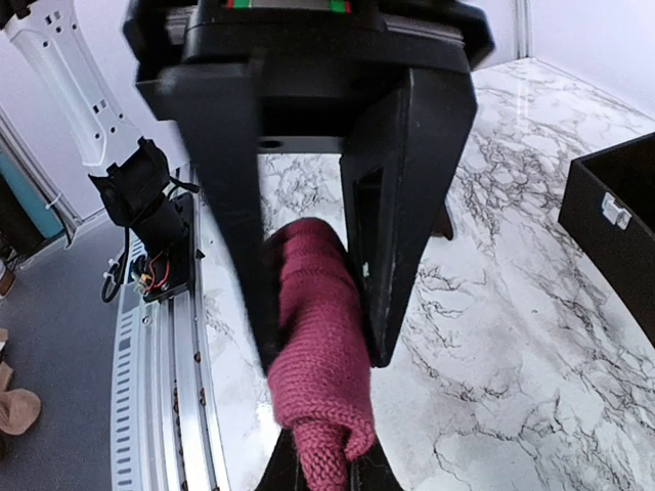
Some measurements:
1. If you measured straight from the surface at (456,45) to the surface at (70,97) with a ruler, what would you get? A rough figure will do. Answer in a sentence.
The distance from the surface at (456,45) to the surface at (70,97) is 339 mm.
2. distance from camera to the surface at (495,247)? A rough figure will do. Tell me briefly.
The surface at (495,247) is at a depth of 307 mm.
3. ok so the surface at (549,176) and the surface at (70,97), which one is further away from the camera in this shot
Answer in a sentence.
Ranking the surface at (549,176) and the surface at (70,97) by depth, the farther comes out as the surface at (549,176).
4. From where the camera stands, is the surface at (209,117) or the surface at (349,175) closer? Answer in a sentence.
Between the surface at (209,117) and the surface at (349,175), the one that comes first in depth is the surface at (209,117).
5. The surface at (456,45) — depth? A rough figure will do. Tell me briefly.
The camera depth at the surface at (456,45) is 73 mm.
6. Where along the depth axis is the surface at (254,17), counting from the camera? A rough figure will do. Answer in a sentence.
From the viewpoint of this photo, the surface at (254,17) is 64 mm away.
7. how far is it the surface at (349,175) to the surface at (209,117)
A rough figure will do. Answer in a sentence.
Measured point to point, the surface at (349,175) and the surface at (209,117) are 66 mm apart.
